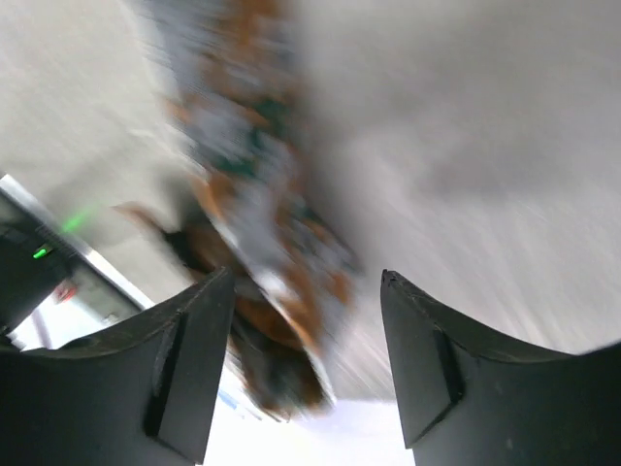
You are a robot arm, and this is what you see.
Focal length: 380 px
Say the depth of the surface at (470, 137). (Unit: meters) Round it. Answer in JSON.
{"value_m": 0.15}
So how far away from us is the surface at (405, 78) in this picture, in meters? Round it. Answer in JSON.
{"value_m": 0.14}
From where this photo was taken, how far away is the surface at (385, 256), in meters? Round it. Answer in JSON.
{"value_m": 0.21}
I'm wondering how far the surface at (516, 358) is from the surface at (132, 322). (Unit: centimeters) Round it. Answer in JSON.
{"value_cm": 8}
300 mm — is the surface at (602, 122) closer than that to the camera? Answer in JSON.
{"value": true}
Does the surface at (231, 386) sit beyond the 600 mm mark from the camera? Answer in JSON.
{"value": false}
